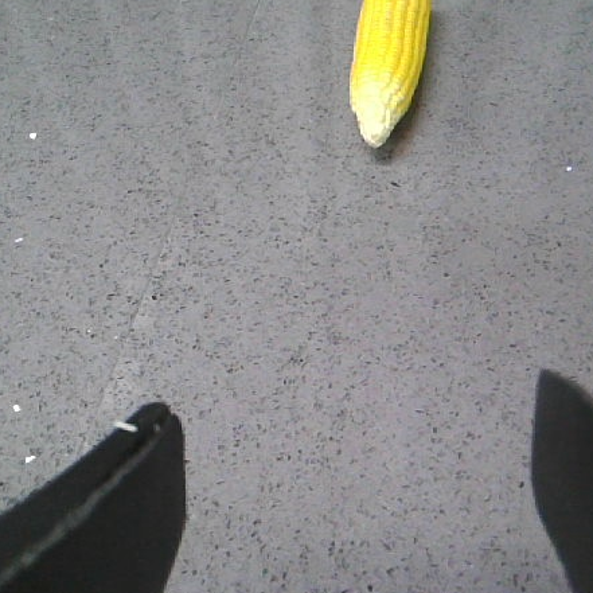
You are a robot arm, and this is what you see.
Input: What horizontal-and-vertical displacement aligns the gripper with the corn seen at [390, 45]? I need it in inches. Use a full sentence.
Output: For a straight-on approach to the corn seen at [390, 45], shift the end effector 1 inch right and 2 inches up.
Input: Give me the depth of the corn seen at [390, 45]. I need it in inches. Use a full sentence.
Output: The corn seen at [390, 45] has a depth from the camera of 16 inches.
